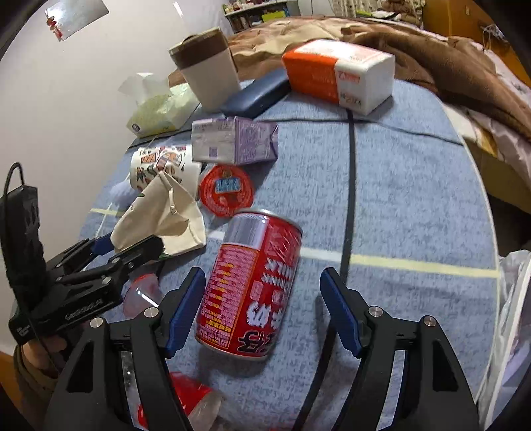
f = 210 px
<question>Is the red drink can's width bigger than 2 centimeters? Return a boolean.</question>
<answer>True</answer>
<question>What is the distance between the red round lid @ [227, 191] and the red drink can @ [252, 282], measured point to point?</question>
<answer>The distance is about 8.8 centimeters.</answer>
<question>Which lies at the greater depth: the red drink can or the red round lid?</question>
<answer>The red round lid is farther.</answer>
